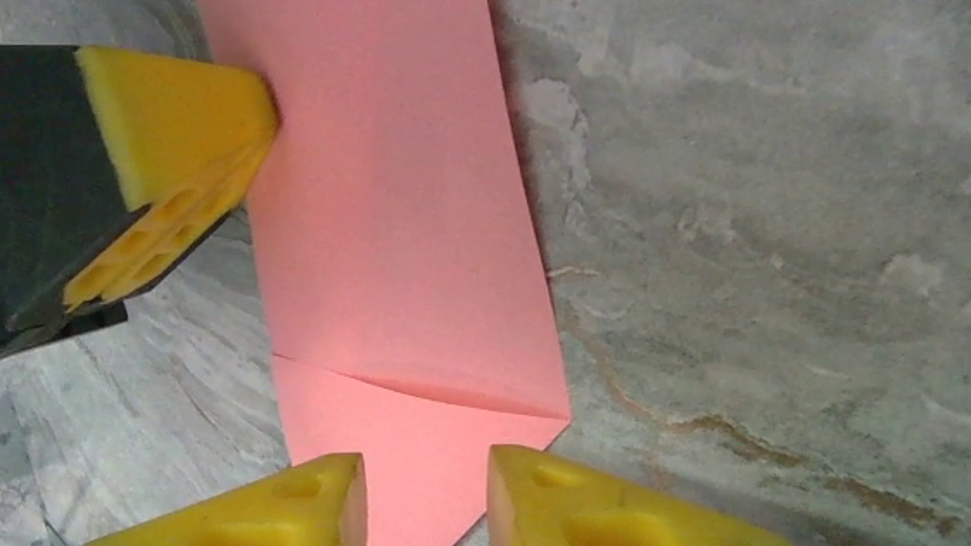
How far from the camera would you say the paper located at 415,349 is?
a) 0.015 m b) 0.031 m c) 0.138 m d) 0.065 m
=> c
How far should the hand move laterally to line up with the paper located at 415,349? In m, please.
=> Left: 0.002 m.
